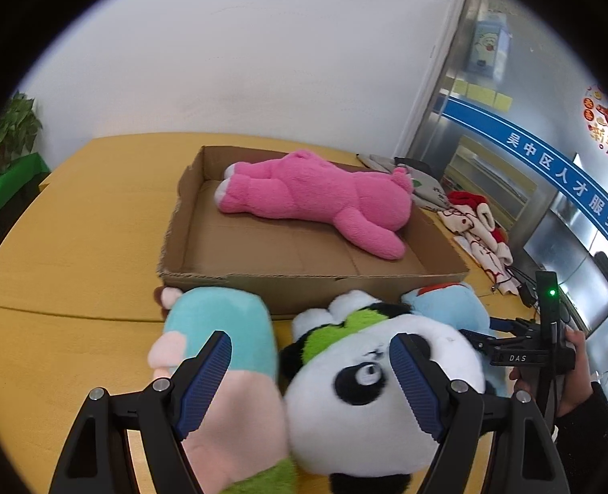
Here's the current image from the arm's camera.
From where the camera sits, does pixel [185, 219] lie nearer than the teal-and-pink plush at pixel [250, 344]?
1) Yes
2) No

2

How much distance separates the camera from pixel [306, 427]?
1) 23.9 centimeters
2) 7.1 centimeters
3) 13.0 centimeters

3

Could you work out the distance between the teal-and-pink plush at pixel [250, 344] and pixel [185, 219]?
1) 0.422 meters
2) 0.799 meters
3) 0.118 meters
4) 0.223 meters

4

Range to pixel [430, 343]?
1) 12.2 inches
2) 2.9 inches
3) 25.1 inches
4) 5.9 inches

4

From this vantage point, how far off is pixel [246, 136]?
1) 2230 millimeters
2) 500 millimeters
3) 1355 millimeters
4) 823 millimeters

4

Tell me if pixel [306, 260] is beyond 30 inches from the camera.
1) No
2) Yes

1

